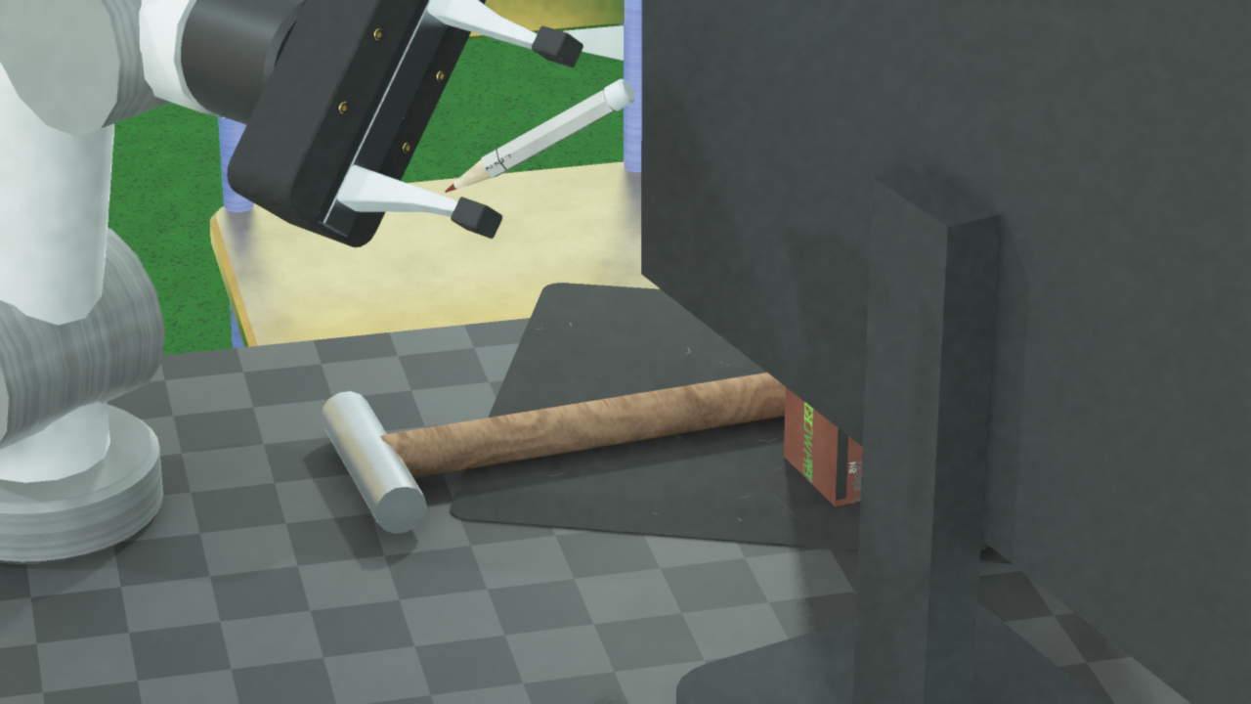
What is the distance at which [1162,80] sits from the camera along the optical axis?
1124 mm

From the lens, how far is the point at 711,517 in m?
1.58

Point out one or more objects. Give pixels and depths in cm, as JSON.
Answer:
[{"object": "pencil", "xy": [548, 134], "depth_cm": 124.1}]

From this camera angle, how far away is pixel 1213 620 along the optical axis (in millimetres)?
1169

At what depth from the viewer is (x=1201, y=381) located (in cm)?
114.3

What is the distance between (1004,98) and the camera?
1219mm

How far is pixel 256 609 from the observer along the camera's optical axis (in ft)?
4.93

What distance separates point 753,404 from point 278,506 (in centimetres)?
26.0

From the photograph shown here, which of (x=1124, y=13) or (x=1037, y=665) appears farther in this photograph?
(x=1037, y=665)

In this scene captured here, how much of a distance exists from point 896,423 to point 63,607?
44.9 centimetres

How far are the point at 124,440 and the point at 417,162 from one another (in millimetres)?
2554

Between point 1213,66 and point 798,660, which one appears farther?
point 798,660

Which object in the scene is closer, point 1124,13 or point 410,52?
point 1124,13

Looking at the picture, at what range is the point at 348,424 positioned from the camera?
1.62 meters

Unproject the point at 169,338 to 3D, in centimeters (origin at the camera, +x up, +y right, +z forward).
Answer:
(1.6, -53.7, 364.9)

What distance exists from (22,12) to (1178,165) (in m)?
0.55

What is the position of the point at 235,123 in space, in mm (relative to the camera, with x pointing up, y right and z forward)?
(207, -354, 2808)

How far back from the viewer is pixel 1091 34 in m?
1.16
